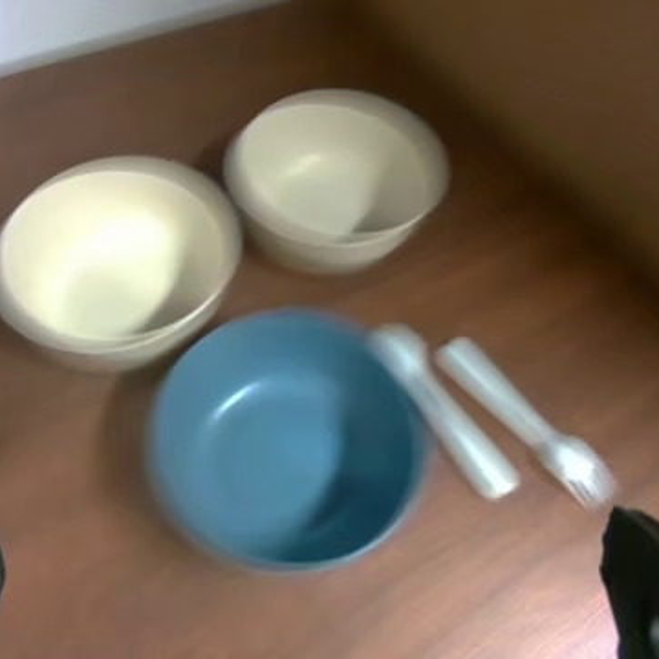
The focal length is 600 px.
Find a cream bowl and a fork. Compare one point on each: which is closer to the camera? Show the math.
Cream bowl: pixel (118, 246), depth ~ 50.5 cm
Fork: pixel (570, 458), depth ~ 42.3 cm
Comparison: 42.3 < 50.5
Answer: fork
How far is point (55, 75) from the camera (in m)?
0.623
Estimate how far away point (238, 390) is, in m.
0.435
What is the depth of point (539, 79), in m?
0.570
